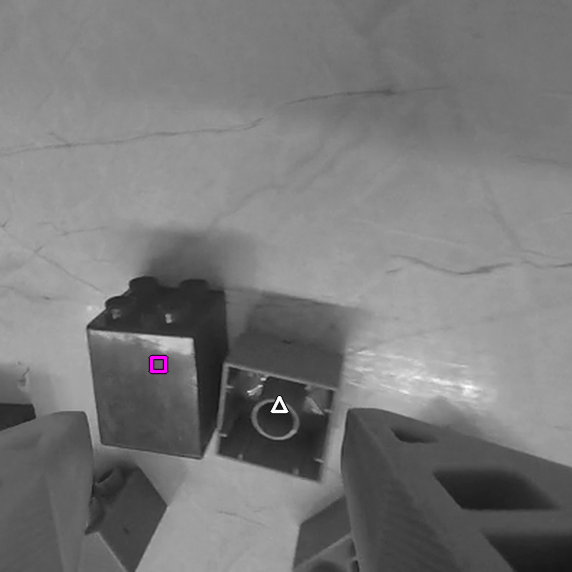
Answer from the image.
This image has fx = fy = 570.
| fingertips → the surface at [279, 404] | 0.073 m. |
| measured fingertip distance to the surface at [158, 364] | 0.060 m. |
